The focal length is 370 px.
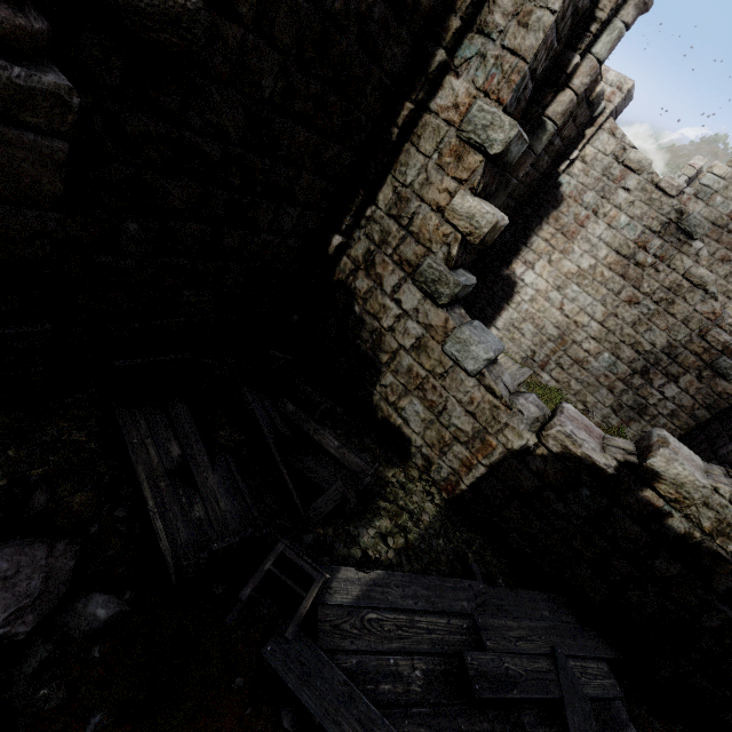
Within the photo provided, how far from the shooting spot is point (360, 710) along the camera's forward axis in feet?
10.0

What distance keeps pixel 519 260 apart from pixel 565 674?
12.0 meters

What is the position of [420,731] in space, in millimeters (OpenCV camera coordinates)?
(479, 3220, 3225)

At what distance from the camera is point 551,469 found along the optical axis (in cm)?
512

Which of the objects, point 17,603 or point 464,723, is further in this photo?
point 464,723

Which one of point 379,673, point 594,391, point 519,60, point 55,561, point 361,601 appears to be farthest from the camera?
point 594,391

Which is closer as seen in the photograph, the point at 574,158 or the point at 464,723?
the point at 464,723

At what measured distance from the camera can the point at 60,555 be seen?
2.96m

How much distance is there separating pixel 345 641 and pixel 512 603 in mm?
2548

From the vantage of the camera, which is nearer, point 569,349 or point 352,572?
point 352,572

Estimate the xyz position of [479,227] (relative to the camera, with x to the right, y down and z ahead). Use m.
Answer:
(1.55, -1.89, 4.98)

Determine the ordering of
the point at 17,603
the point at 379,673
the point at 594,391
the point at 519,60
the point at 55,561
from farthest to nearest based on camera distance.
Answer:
the point at 594,391 → the point at 519,60 → the point at 379,673 → the point at 55,561 → the point at 17,603

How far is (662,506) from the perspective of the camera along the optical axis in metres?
4.52

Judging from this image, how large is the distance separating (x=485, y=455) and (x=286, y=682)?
3799 millimetres

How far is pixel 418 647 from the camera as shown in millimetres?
3773

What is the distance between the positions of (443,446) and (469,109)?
4.81 meters

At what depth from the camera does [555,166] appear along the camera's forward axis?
11859 mm

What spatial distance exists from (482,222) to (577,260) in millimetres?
9271

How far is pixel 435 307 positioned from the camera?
5.54 m

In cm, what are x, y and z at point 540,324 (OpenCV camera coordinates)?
(631, -151, 1324)

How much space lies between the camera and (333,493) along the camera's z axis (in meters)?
4.63

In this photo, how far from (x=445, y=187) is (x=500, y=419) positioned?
11.2ft

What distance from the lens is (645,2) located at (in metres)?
6.90
